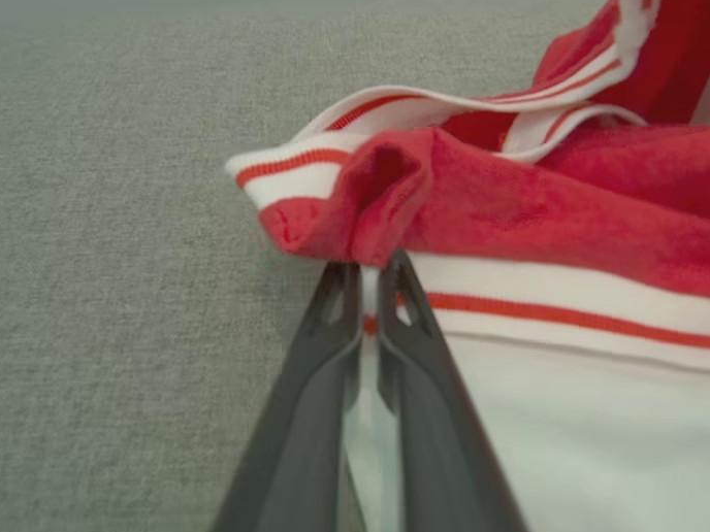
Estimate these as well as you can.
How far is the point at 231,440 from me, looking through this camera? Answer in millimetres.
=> 113 millimeters
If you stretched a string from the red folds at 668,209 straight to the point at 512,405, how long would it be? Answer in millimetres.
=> 60 millimeters
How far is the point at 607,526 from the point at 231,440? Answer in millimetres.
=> 77 millimeters
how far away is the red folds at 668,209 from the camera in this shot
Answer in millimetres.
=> 119 millimeters
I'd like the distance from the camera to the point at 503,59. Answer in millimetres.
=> 205 millimeters
